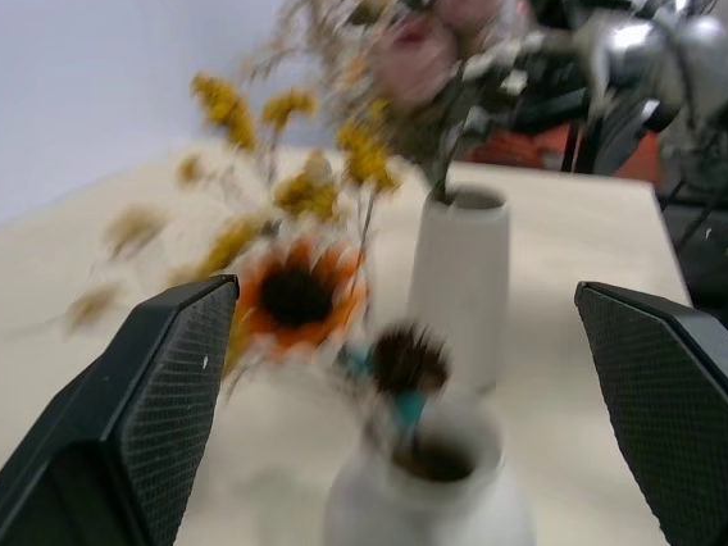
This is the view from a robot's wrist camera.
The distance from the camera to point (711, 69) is 37.1 cm.
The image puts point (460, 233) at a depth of 32.7 cm.
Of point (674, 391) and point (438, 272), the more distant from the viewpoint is point (438, 272).
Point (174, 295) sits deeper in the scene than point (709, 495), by 2.0 cm.
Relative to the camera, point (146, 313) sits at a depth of 7.8 cm.
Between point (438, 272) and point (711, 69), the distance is 26.4 cm.
